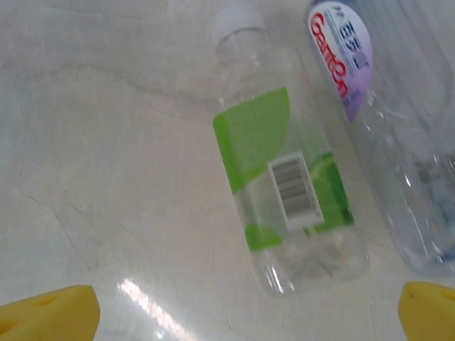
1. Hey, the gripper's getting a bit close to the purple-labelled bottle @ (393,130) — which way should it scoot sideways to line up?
right
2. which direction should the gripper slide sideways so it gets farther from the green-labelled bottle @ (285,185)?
left
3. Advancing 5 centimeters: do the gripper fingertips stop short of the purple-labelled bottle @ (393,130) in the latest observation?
yep
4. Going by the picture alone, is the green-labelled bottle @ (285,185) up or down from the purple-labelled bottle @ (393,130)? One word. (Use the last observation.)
down
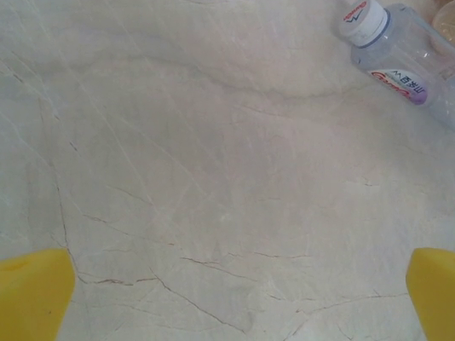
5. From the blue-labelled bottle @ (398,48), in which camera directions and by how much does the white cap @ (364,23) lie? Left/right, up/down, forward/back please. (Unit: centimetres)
left 2.4 / up 1.9 / forward 0.2
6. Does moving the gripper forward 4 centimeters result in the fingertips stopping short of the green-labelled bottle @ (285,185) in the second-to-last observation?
yep
